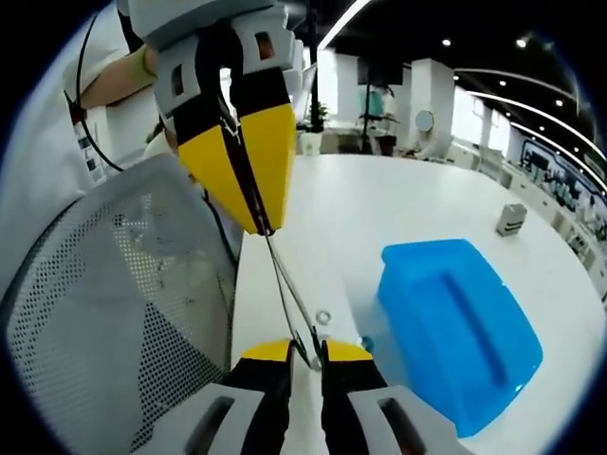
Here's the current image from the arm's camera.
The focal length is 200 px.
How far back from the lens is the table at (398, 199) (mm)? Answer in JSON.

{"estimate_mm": 371}

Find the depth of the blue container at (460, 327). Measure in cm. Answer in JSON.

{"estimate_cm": 14.3}

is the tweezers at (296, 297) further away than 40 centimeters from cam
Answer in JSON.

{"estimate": false}

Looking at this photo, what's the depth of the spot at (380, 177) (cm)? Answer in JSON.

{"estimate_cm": 47.7}

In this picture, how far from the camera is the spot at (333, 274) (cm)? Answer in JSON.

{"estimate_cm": 21.5}

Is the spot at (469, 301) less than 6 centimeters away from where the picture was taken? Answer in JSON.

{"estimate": false}

